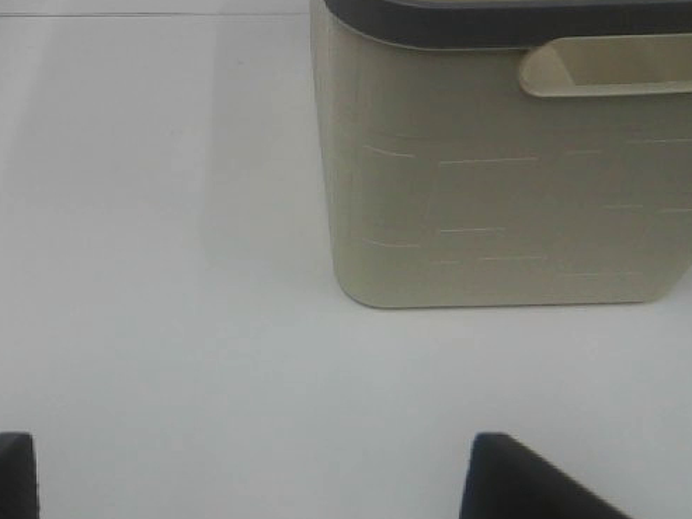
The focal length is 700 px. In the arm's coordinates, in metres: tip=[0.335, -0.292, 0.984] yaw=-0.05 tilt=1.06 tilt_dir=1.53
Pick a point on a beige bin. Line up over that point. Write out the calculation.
Beige bin: at (503, 157)
Going straight down, the gripper lands: below the picture
Offset right in the picture ≈ 0.113 m
Offset up in the picture ≈ 0.191 m
Picture right, in the arm's axes = (cos(yaw), sin(yaw)) = (cos(-0.05), sin(-0.05)) = (0.999, -0.050)
Picture up, in the arm's axes = (-sin(yaw), cos(yaw)) = (0.050, 0.999)
Move = offset right × picture right + offset up × picture up = 0.113 × (0.999, -0.050) + 0.191 × (0.050, 0.999) = (0.122, 0.185) m
Target = tip + move = (0.335, -0.292) + (0.122, 0.185) = (0.457, -0.107) m
Distance to move = √(0.122² + 0.185²) = 0.222 m
Lined up before moving (within 0.02 m)? 0.222 ≥ 0.02, so no
